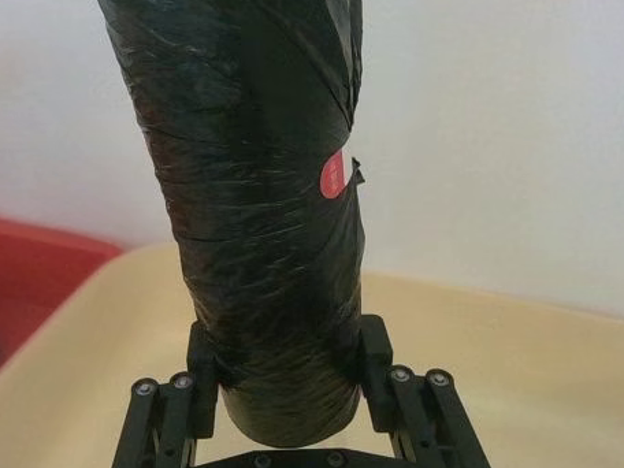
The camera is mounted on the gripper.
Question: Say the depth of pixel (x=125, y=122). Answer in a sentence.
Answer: The range from the camera to pixel (x=125, y=122) is 32.5 centimeters.

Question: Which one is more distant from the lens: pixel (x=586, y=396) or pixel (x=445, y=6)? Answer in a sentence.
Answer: As for pixel (x=586, y=396) and pixel (x=445, y=6), the farther away is pixel (x=586, y=396).

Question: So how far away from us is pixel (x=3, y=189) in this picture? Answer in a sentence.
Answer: Pixel (x=3, y=189) is at a depth of 37.7 centimeters.

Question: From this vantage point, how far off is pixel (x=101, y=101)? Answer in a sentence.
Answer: The image puts pixel (x=101, y=101) at a depth of 32.1 centimeters.

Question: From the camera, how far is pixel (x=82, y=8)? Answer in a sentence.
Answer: The z-distance from the camera to pixel (x=82, y=8) is 29.2 centimeters.

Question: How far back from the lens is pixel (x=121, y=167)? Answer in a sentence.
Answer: Looking through the camera, pixel (x=121, y=167) is about 34.4 centimeters away.

